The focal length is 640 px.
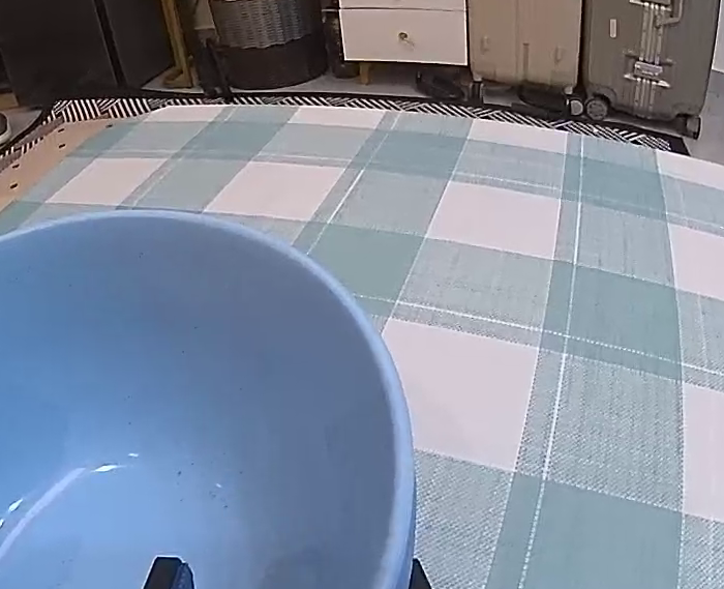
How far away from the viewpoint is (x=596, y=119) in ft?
5.274

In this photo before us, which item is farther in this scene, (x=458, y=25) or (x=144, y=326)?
(x=458, y=25)

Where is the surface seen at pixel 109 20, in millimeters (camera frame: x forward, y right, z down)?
(1791, -764, -918)

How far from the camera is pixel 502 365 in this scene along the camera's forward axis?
29.0 centimetres

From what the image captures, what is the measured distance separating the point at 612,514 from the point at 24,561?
21.2cm

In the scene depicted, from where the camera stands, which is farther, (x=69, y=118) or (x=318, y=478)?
(x=69, y=118)

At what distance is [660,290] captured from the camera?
1.087 feet

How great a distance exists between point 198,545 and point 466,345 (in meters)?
0.177

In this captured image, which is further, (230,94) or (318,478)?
(230,94)

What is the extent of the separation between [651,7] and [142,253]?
162.5 centimetres

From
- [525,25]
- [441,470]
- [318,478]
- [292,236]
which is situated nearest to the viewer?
[318,478]

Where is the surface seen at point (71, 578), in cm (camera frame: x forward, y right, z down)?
(15.4, -8.3, 7.9)

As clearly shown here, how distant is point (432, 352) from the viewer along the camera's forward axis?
299 mm

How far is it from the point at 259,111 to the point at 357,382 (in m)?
0.463

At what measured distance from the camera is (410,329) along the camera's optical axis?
0.311 metres

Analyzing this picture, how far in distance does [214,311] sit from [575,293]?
0.732 ft

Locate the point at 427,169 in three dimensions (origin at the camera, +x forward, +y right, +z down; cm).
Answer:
(44.1, 4.7, -8.9)

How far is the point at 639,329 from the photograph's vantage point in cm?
30.7

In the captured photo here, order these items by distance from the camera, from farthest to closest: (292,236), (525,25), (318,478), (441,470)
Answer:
(525,25), (292,236), (441,470), (318,478)

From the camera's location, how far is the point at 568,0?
1459 mm

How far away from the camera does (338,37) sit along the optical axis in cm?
185.9

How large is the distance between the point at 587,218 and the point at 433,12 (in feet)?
4.633

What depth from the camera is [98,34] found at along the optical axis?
5.987ft
